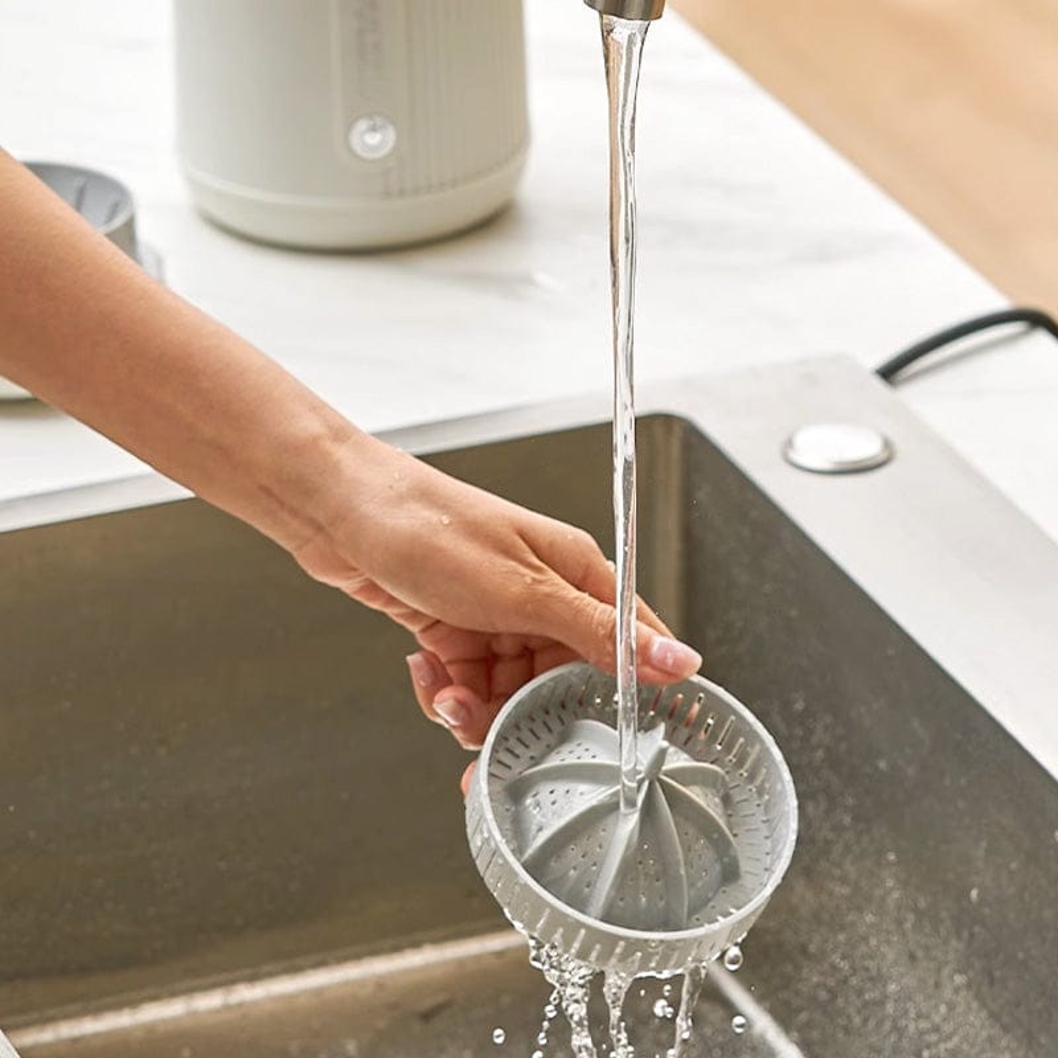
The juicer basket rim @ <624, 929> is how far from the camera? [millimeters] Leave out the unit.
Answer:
1088
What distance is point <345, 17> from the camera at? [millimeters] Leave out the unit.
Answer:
1446
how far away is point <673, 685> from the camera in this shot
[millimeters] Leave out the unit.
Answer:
1187
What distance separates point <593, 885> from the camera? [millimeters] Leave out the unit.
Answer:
1114
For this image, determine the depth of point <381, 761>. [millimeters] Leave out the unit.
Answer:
1409
